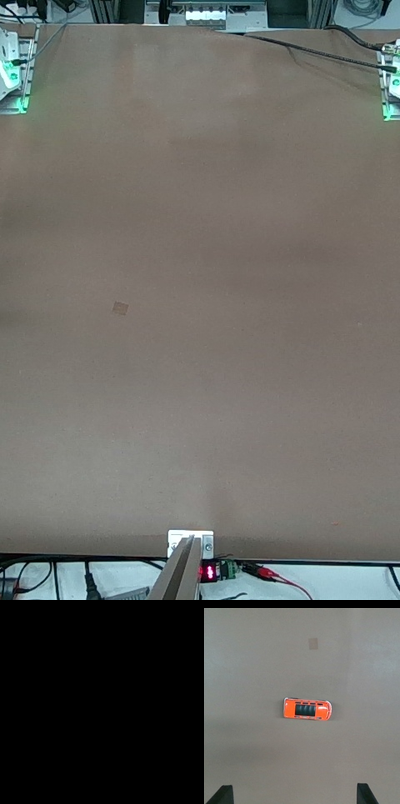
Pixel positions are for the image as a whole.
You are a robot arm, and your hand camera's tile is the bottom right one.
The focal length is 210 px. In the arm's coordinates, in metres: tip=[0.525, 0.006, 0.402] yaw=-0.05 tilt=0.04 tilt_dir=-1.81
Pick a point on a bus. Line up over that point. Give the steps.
Bus: pixel (307, 709)
Spot straight below the gripper: (306, 716)
Error right in the picture ≈ 0.002 m
Error up in the picture ≈ 0.019 m
Picture right, in the arm's axes = (cos(yaw), sin(yaw)) = (cos(-0.05), sin(-0.05)) = (0.999, -0.050)
Picture up, in the arm's axes = (-sin(yaw), cos(yaw)) = (0.050, 0.999)
Move = error right × picture right + error up × picture up = 0.002 × (0.999, -0.050) + 0.019 × (0.050, 0.999) = (0.003, 0.019) m
New position = tip + move = (0.525, 0.006) + (0.003, 0.019) = (0.528, 0.025) m
Distance to move = √(0.003² + 0.019²) = 0.019 m
Already lined up (within 0.02 m)? 0.019 < 0.02, so yes
